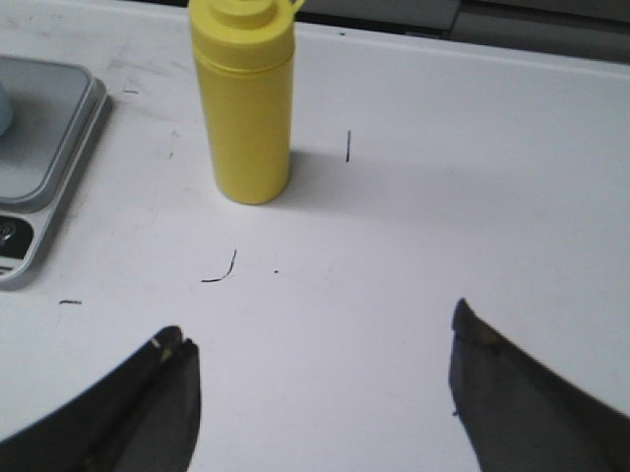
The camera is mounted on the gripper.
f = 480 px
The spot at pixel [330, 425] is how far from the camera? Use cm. 32.0 centimeters
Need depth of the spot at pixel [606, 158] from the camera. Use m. 0.465 meters
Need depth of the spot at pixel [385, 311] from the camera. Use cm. 36.5 centimeters
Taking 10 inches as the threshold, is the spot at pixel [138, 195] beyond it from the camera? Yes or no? Yes
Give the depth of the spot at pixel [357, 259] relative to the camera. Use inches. 15.2 inches
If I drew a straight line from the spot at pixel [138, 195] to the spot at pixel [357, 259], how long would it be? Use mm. 187 millimeters
